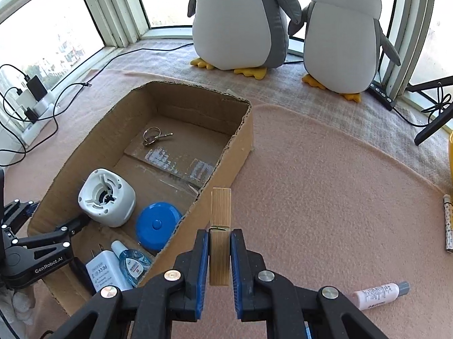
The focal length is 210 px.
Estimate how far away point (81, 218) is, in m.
0.203
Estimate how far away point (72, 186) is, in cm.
21.2
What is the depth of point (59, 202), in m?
0.201
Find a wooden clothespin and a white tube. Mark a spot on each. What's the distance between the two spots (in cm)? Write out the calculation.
Wooden clothespin: at (220, 211), depth: about 11.9 cm
White tube: at (380, 295), depth: about 12.6 cm
Offset across the image: about 17.0 cm
Depth offset = 12.6 - 11.9 = 0.7 cm
Distance = sqrt(offset across the image^2 + depth offset^2) = sqrt(17.0^2 + 0.7^2) = 17.0 cm
